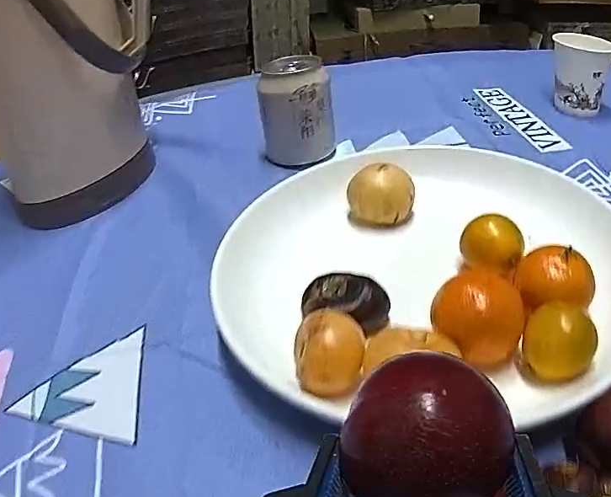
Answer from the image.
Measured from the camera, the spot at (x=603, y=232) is 0.30 m away.
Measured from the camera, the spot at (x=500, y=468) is 0.09 m away.
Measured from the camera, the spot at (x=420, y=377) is 0.10 m away.
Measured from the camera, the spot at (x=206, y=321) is 0.32 m away.
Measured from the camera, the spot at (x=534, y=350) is 0.22 m away.
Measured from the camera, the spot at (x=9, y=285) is 0.40 m away.
